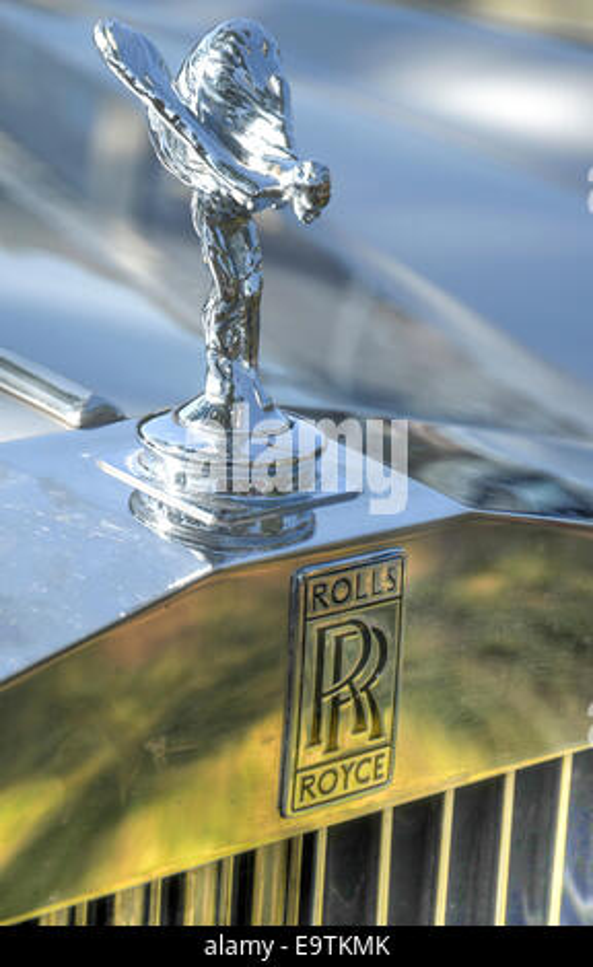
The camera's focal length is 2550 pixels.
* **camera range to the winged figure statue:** 24.4 inches
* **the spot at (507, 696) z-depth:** 26.4 inches
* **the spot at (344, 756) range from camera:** 25.4 inches
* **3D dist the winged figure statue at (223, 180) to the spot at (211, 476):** 3.2 inches
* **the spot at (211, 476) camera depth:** 25.8 inches
